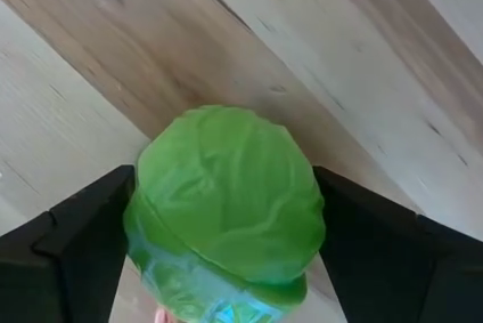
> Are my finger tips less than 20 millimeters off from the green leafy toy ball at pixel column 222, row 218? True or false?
false
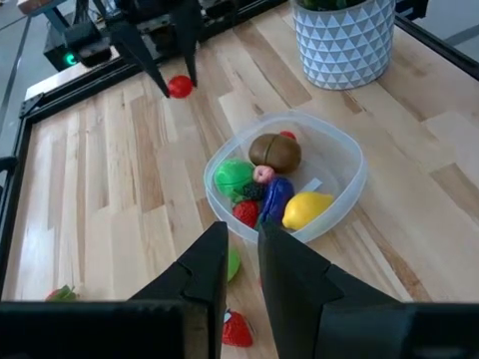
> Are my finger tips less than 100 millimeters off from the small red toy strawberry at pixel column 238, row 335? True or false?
false
